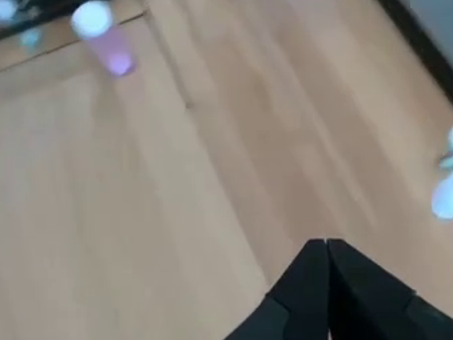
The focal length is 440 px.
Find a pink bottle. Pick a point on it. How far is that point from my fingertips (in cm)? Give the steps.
Where the fingertips would meet: pixel (323, 257), depth ≈ 10.9 cm
Pink bottle: pixel (92, 23), depth ≈ 31.2 cm
Forward = object depth − fingertip depth = 31.2 − 10.9 = 20.3 cm
Right of the fingertips ≈ -14.6 cm
Down from the fingertips ≈ -13.4 cm
Distance = √(forward² + right² + down²) = √(20.3² + (-14.6)² + (-13.4)²) = 28.4 cm
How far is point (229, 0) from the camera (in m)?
0.575
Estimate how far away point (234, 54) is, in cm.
54.6
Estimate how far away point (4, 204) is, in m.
0.331
